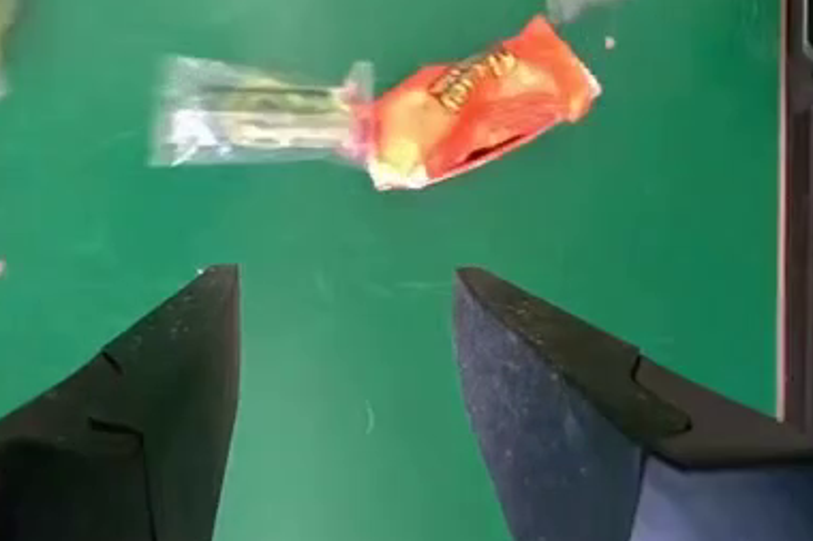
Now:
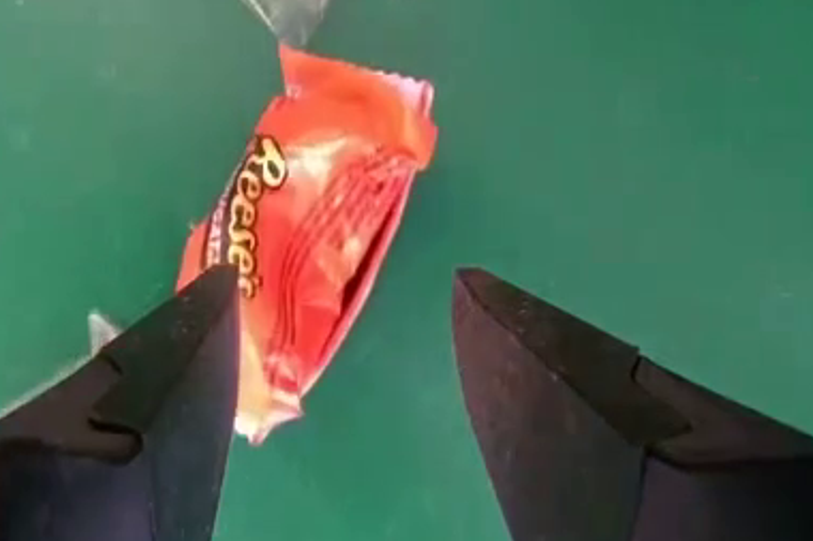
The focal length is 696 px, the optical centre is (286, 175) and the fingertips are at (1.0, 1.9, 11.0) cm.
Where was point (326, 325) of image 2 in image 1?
[455, 161]
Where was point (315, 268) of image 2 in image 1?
[478, 128]
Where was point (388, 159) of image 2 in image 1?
[557, 103]
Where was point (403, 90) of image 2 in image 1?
[587, 81]
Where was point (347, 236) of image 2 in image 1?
[504, 126]
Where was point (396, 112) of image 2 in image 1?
[578, 88]
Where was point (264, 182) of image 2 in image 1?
[494, 69]
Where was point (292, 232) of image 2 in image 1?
[485, 102]
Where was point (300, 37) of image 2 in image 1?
[553, 21]
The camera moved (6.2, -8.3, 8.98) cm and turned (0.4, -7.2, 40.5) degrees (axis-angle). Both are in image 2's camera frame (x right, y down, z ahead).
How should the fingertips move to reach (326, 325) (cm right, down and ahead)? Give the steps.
Same point in image 1: (455, 161)
Lens distortion: small
Without the rotation = (455, 161) rotated by (-0.4, 7.2, -40.5) degrees = (493, 25)
Disparity in y = 25 - 325 = -300 px
Pixels from centre = 25 - 175 = -150 px
Depth = (focal length * move down - pixels from centre * move ahead) / disparity = (696 * (-8.3) - (-150) * 8.98) / (-300) = (-5776.8 - (-1347)) / (-300) = -4429.8 / (-300) = 14.8 cm
Right of the camera = (x - centre x) * depth / focal length = (326 - 286) * 14.8 / 696 = 0.9 cm
Down from the camera = (y - centre y) * depth / focal length = (325 - 175) * 14.8 / 696 = 3.2 cm
Offset = (right, down, depth) - fingertips = (0.9, 3.2, 14.8) - (1.0, 1.9, 11.0) = (-0.1, 1.3, 3.8) cm
Between the fingers? no
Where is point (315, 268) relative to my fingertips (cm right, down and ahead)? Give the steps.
Same point in image 1: (478, 128)
Lens distortion: small
Without the rotation = (478, 128) rotated by (-0.4, 7.2, -40.5) degrees = (489, -17)
Disparity in y = -17 - 268 = -285 px
Pixels from centre = -17 - 175 = -192 px
Depth = (focal length * move down - pixels from centre * move ahead) / disparity = (696 * (-8.3) - (-192) * 8.98) / (-285) = (-5776.8 - (-1724.16)) / (-285) = -4052.64 / (-285) = 14.2 cm
Right of the camera = (x - centre x) * depth / focal length = (315 - 286) * 14.2 / 696 = 0.6 cm
Down from the camera = (y - centre y) * depth / focal length = (268 - 175) * 14.2 / 696 = 1.9 cm
Offset = (right, down, depth) - fingertips = (0.6, 1.9, 14.2) - (1.0, 1.9, 11.0) = (-0.4, 0.0, 3.2) cm
Between the fingers? no
